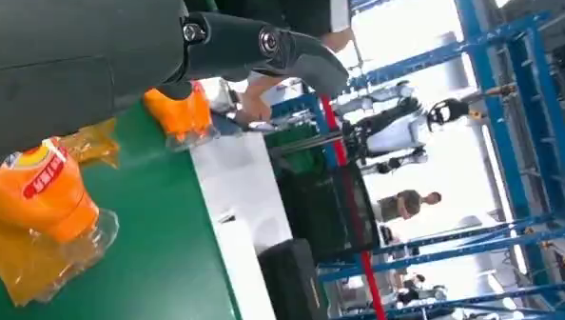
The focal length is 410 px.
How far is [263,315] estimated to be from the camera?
76.0 cm

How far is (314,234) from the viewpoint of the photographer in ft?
6.089

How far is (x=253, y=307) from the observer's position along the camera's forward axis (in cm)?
75.2

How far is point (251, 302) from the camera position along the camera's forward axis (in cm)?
75.1

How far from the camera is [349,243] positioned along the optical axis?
1.833 meters

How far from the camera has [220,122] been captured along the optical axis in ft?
2.700

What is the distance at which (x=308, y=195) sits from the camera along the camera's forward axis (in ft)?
6.146

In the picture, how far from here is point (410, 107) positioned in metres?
2.438
